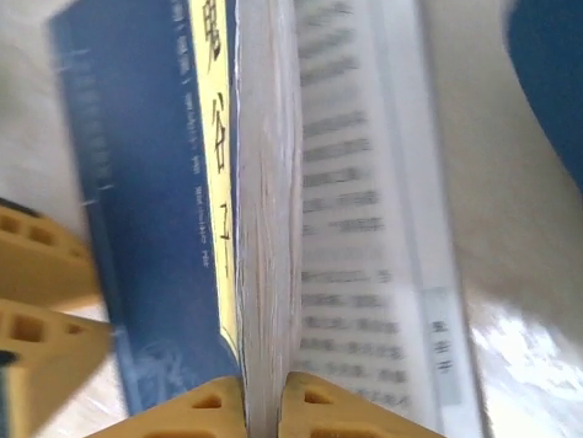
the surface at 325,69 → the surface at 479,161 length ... 4.5 cm
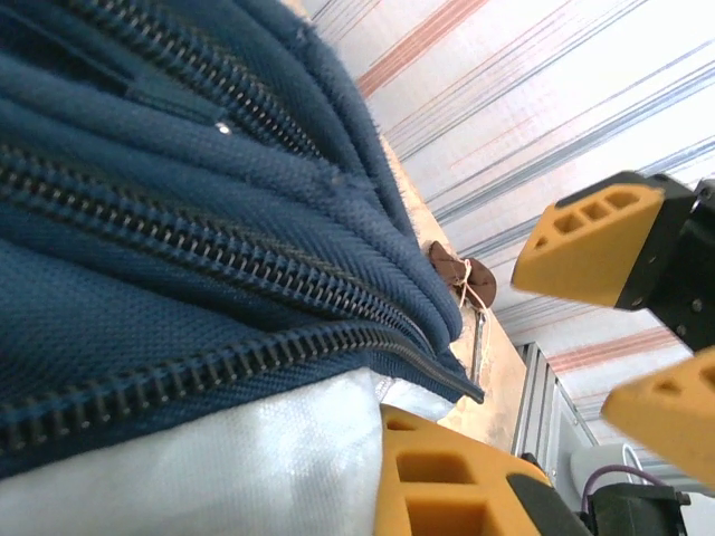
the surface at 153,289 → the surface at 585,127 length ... 59.9 cm
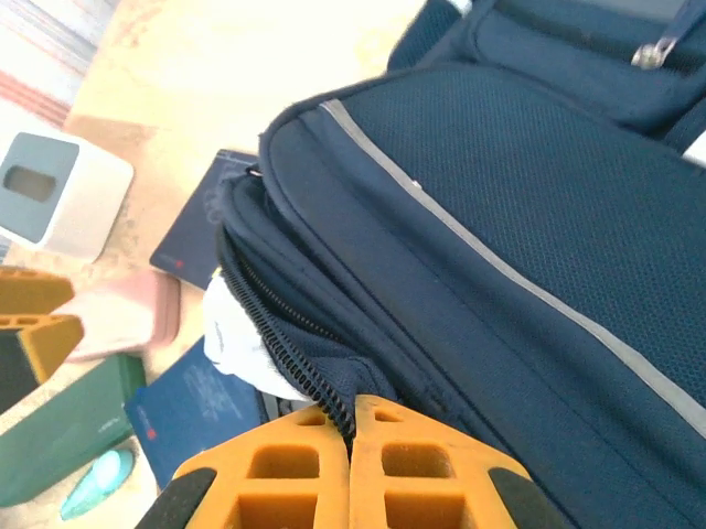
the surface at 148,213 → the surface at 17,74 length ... 34.3 cm
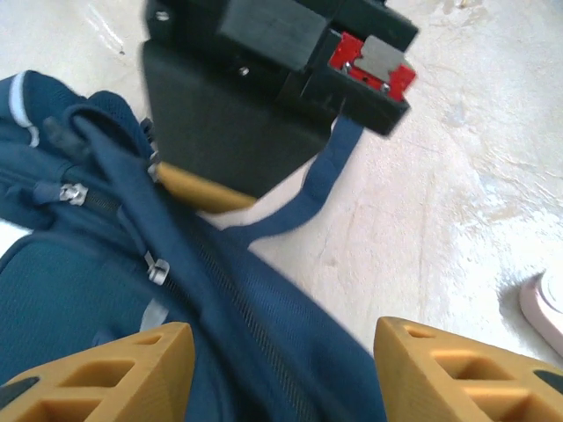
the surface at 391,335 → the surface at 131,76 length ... 37.2 cm
